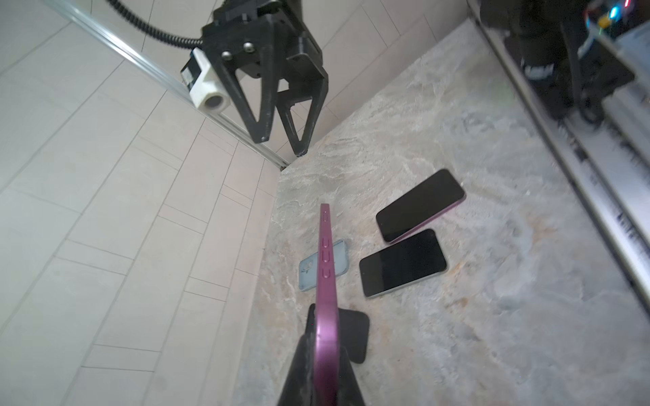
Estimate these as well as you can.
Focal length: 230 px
Could you estimate how far point (92, 175) is from the camera? Answer: 55.0 centimeters
I need the actual distance from point (163, 271) to point (183, 267), not the on-screen one. Answer: 4.8 centimeters
Less than 30 centimeters between the lens and point (163, 271)? (Y/N) Answer: N
Which sits further from the lens, point (216, 134) or point (540, 392)? Answer: point (216, 134)
